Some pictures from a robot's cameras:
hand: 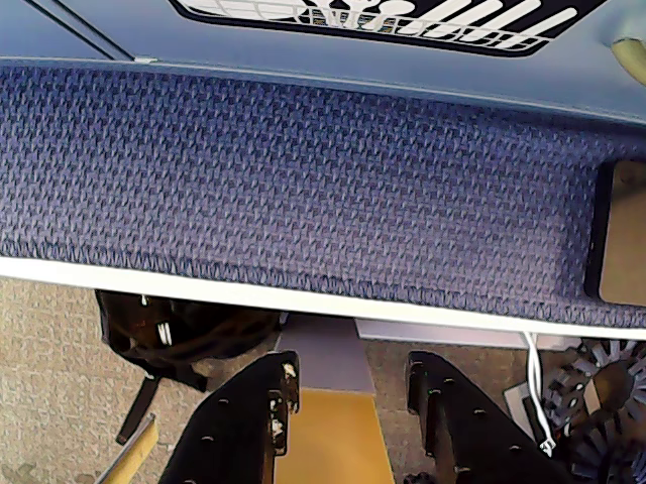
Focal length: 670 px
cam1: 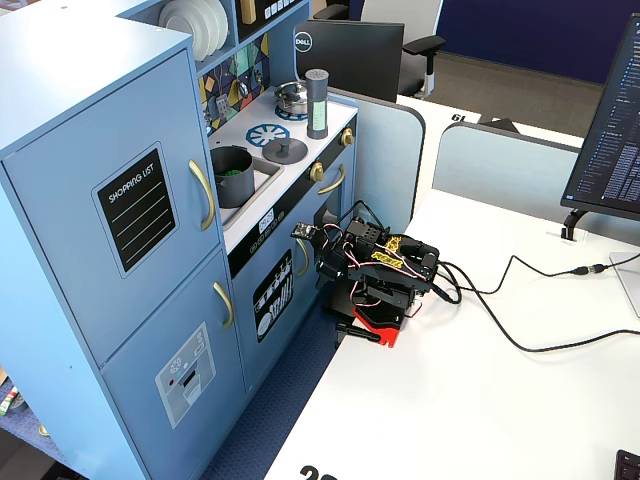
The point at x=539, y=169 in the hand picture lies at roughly 288 millimeters from the camera.
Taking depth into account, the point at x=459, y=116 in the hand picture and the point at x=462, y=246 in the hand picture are 57 millimeters apart.
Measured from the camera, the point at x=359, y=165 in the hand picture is 286 millimeters away.
